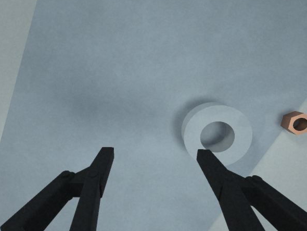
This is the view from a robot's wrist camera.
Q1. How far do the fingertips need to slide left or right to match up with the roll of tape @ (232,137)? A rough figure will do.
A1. 8 centimeters to the right

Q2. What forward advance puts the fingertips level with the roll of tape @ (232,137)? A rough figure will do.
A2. 4 centimeters

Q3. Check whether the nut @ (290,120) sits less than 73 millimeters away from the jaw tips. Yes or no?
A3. no

